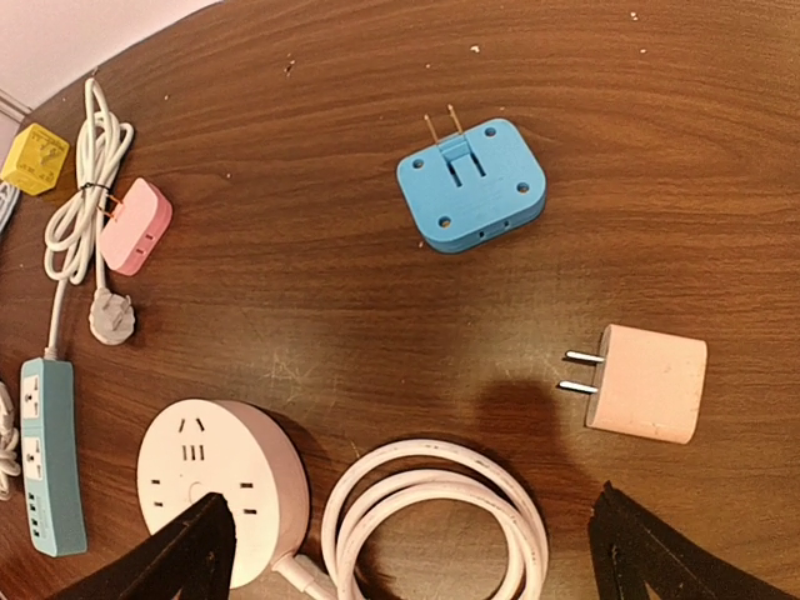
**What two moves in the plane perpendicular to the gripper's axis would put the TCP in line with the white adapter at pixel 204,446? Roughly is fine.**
Shift 10 centimeters to the left and 5 centimeters down.

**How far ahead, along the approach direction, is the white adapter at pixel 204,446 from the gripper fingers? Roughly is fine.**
About 8 centimeters, forward only.

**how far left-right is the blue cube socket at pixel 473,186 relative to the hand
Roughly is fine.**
I'd say 3 centimeters to the right.

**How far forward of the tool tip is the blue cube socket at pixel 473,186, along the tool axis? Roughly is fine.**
13 centimeters more.

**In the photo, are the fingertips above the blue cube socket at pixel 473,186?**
No.

